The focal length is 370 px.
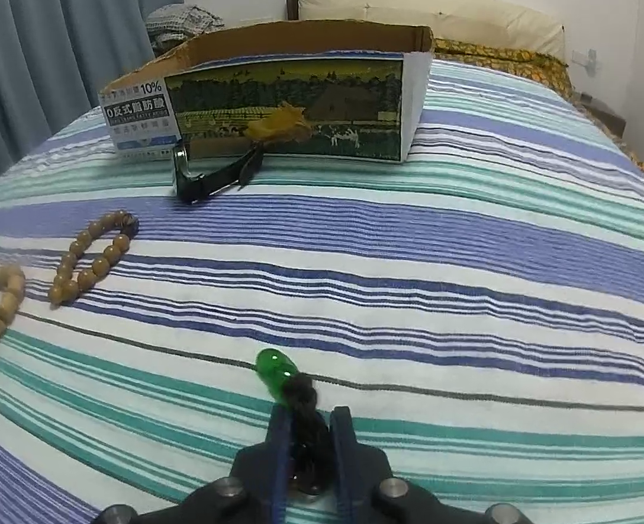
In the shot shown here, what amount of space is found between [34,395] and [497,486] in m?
0.206

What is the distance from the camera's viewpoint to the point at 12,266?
0.200 meters

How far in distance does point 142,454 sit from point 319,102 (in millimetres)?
237

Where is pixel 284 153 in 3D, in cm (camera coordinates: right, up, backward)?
(-2.9, 8.6, -27.8)

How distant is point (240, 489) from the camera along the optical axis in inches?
2.71

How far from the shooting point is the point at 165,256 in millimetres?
197

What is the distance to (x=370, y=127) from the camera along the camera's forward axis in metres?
0.248

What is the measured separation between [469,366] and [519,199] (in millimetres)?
147

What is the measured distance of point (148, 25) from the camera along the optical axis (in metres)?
1.764

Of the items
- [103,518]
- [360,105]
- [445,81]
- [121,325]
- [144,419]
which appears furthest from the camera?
[445,81]

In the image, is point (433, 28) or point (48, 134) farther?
point (433, 28)

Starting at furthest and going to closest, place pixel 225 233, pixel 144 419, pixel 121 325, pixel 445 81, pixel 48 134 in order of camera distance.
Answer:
pixel 48 134, pixel 445 81, pixel 225 233, pixel 121 325, pixel 144 419

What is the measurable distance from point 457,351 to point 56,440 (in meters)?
0.177

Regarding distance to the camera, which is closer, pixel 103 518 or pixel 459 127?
pixel 103 518

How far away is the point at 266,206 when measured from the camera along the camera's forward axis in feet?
0.742

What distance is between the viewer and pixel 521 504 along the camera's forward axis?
0.291 ft

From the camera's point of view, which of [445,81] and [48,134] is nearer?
[445,81]

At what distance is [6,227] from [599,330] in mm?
475

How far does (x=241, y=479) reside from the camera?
0.077 metres

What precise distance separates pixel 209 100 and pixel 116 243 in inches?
5.27

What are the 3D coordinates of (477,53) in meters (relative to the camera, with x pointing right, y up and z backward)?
(0.879, 1.226, -1.702)

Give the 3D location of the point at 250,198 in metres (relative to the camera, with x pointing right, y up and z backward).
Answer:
(-0.047, 0.042, -0.235)

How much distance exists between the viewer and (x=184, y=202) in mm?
241
